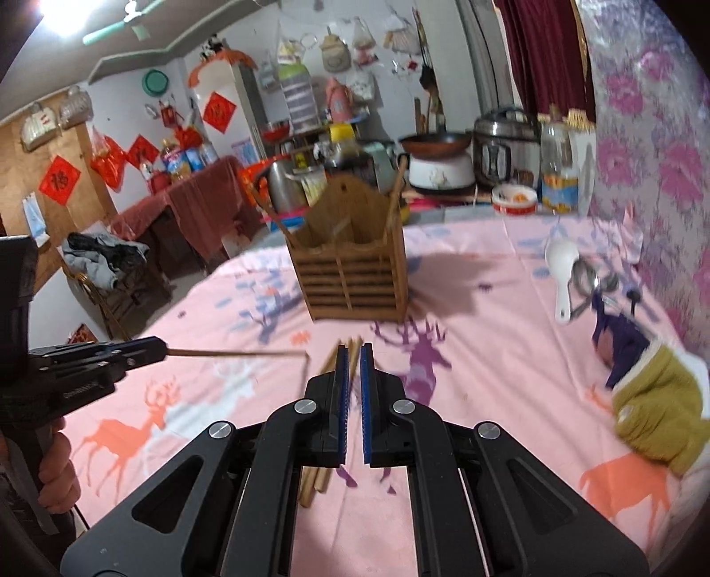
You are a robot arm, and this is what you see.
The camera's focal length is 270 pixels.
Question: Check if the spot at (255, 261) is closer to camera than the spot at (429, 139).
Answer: yep

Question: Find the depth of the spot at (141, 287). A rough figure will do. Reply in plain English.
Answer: It's about 1.68 meters away.

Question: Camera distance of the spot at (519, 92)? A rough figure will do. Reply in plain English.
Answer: 0.68 meters or so.

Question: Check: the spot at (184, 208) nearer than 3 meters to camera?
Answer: yep

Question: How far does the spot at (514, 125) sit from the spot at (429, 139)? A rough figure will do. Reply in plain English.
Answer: Around 0.32 meters.

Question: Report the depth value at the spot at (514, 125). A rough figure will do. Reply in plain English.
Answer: I'd estimate 0.64 meters.

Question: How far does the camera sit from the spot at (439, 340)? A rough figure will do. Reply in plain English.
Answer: It's 0.31 meters away.

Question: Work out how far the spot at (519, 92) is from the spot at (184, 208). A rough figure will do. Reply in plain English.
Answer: Looks like 1.89 meters.

